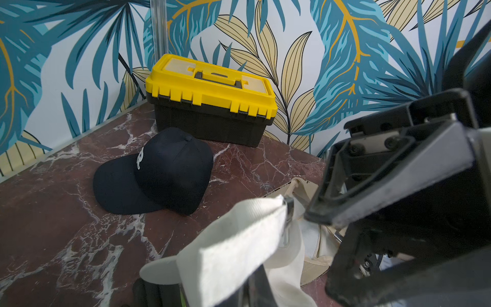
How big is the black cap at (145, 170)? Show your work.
Physical span ≈ 24.4 cm
Edge pixels: (96, 170), (211, 171)
Span in the image = √((211 - 96)² + (171 - 170)²) = 115 px
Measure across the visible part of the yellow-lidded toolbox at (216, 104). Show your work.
Physical span ≈ 34.7 cm
Edge pixels: (146, 88), (273, 118)
Span in the image = √((273 - 146)² + (118 - 88)²) = 130 px
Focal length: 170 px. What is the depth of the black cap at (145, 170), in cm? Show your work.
Depth = focal length · physical span / span in the image = 170 · 24.4 / 115 = 36.1 cm
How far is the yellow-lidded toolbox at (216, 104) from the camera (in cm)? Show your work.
Depth = focal length · physical span / span in the image = 170 · 34.7 / 130 = 45.4 cm
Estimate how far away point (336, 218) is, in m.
0.071
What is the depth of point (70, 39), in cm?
39.4
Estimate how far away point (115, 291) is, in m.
0.264
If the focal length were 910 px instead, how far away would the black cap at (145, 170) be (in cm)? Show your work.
Depth = focal length · physical span / span in the image = 910 · 24.4 / 115 = 193.1 cm
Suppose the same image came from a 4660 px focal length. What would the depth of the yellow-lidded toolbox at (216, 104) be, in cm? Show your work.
Depth = focal length · physical span / span in the image = 4660 · 34.7 / 130 = 1243.9 cm
